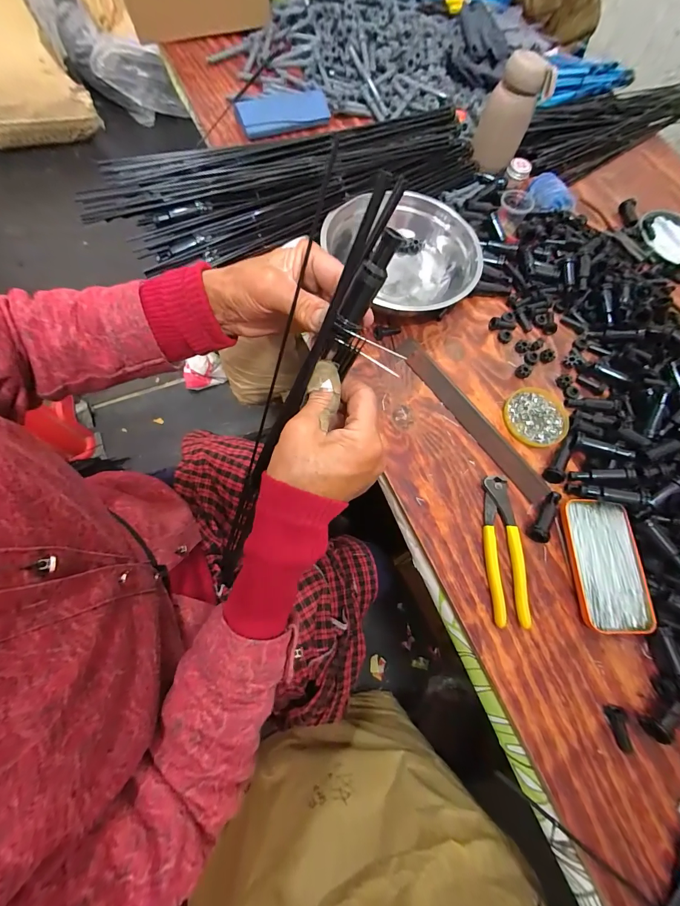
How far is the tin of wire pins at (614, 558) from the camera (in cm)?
40.0
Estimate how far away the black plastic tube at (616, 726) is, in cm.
35.2
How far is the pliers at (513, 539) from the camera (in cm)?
40.4
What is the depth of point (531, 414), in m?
0.47
